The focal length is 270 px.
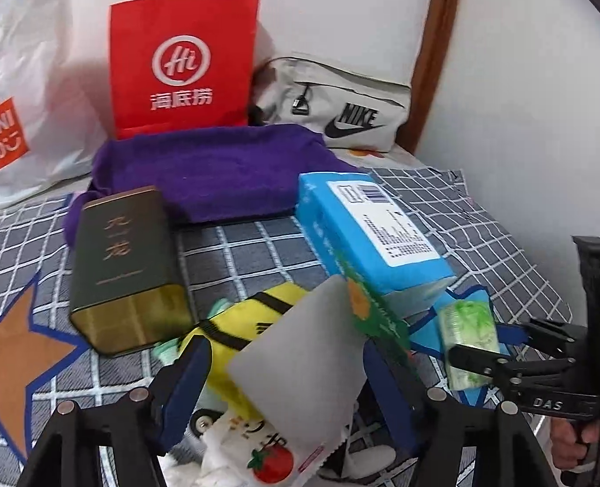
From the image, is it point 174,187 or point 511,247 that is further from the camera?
point 511,247

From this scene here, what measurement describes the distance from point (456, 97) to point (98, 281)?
31.59 inches

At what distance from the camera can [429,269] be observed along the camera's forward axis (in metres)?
0.199

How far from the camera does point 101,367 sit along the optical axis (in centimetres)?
13.9

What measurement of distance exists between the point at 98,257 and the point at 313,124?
41.9 centimetres

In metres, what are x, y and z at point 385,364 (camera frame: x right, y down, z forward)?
(0.030, 0.041, 0.084)

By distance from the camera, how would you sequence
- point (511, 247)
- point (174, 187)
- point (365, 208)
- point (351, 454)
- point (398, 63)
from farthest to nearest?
point (398, 63)
point (511, 247)
point (174, 187)
point (365, 208)
point (351, 454)

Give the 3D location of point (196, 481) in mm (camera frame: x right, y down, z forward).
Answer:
(-53, 123, 92)

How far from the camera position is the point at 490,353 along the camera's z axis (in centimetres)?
14.9

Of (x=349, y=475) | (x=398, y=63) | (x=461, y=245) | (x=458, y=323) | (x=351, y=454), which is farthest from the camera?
(x=398, y=63)

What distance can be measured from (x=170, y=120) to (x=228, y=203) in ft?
0.775

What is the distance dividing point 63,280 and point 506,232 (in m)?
0.657

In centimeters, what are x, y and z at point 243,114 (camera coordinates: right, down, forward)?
(-9.2, -22.1, 41.5)

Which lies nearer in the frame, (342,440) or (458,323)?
(342,440)

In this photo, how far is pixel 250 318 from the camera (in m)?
0.166

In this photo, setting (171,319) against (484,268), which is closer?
(171,319)

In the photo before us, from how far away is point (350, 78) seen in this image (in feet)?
1.462

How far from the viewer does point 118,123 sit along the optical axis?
1.088ft

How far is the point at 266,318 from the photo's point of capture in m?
0.167

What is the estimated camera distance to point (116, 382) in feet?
0.444

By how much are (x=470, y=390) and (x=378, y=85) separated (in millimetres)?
547

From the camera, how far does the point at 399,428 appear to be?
0.063 meters

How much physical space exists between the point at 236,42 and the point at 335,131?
242 millimetres
